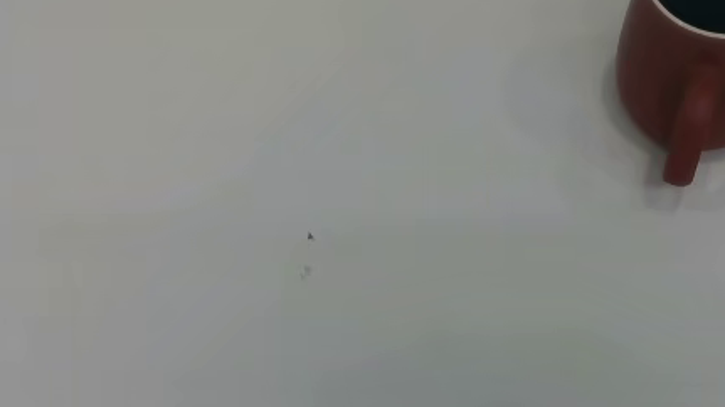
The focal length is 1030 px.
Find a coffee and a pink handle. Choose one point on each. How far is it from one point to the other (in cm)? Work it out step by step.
Coffee: pixel (722, 7), depth: about 54.9 cm
Pink handle: pixel (695, 115), depth: about 49.8 cm
Gap across the image: about 7.2 cm
Depth gap = 54.9 - 49.8 = 5.1 cm
Distance = sqrt(gap across the image^2 + depth gap^2) = sqrt(7.2^2 + 5.1^2) = 8.8 cm
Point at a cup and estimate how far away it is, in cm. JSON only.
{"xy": [722, 83], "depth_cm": 49.7}
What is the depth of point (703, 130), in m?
0.505
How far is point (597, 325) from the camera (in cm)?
52.5
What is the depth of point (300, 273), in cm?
54.4
